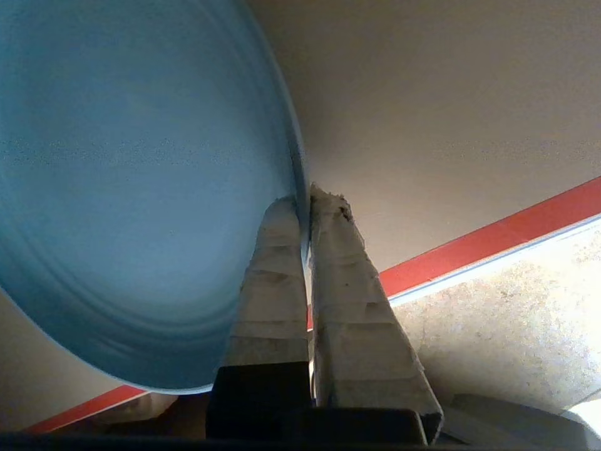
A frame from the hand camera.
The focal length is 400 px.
For this image, determine the depth of the point at x=39, y=175. Measure in cm.
Answer:
20.1
For this image, determine the depth of the point at x=174, y=159. Measure in cm.
Answer:
18.2
For this image, determine the depth of the point at x=141, y=371. Measure in cm.
Answer:
18.7
